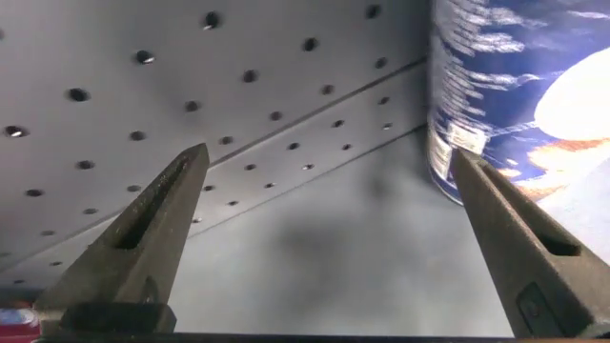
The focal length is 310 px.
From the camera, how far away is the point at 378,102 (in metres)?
0.153

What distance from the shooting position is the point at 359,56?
0.125m

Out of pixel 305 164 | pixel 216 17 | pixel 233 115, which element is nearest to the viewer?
pixel 216 17

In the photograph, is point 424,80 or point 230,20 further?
point 424,80

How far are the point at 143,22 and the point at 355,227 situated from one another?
138 mm

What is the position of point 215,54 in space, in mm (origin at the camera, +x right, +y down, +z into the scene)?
(-29, -40, 103)

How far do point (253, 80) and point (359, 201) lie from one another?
0.096 m

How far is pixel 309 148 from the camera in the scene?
164mm

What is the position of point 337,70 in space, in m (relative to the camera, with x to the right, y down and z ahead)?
(0.014, -0.043, 0.127)

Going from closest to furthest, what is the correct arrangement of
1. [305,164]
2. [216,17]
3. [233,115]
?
[216,17], [233,115], [305,164]

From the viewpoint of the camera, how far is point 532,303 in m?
0.080

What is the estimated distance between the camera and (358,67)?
0.129 meters

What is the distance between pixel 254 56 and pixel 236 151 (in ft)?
0.166

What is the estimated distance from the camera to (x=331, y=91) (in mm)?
136

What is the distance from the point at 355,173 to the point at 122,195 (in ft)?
0.404

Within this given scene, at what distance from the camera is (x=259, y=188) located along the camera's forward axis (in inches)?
7.05

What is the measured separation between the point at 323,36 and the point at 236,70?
3.3 centimetres

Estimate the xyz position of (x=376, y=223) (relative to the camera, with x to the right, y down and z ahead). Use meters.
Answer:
(0.041, 0.027, 0.177)

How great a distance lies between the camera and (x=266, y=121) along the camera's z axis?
0.450 ft

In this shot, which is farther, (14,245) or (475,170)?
(14,245)

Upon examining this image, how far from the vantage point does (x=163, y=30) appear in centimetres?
9.1

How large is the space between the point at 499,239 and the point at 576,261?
2.0 cm
